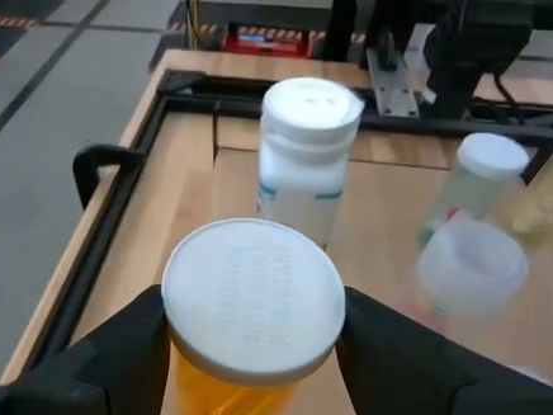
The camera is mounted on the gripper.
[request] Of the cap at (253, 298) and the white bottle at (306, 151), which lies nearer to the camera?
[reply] the cap
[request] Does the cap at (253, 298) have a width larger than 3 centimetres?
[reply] yes
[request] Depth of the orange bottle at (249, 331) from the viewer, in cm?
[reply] 9.1 centimetres
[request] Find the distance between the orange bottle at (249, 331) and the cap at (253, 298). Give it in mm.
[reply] 9 millimetres
